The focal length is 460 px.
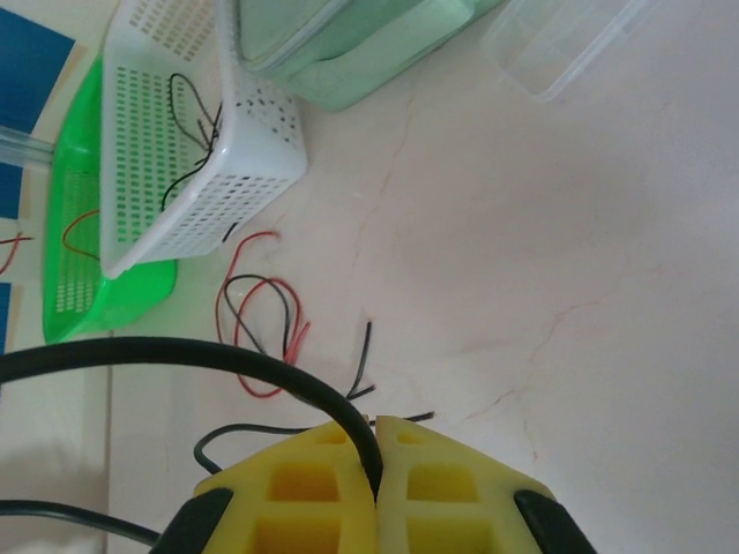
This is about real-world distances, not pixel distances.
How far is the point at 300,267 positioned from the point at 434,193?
0.15 meters

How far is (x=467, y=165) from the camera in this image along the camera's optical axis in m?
0.30

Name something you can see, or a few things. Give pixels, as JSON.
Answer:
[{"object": "frame-cropped black cable", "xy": [150, 345]}]

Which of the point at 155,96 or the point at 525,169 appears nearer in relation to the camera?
the point at 525,169

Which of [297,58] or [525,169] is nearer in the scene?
[525,169]

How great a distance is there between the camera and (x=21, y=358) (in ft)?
0.18

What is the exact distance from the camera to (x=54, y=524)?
0.66 m

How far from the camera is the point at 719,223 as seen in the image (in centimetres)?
19.9

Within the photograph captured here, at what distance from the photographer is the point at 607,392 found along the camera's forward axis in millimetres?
222

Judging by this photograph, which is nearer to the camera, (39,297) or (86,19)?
(86,19)

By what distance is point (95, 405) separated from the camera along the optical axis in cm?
74.0

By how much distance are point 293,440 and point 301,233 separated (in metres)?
0.34

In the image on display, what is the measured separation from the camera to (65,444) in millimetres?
695

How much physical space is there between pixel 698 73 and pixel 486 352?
0.17 m

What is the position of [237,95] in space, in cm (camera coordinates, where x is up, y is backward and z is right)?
(12.9, -32.0, -9.2)

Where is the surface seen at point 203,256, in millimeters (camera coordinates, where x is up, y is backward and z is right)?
(24, -537, -194)

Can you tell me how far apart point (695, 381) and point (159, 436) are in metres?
0.56

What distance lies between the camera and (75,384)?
729 millimetres
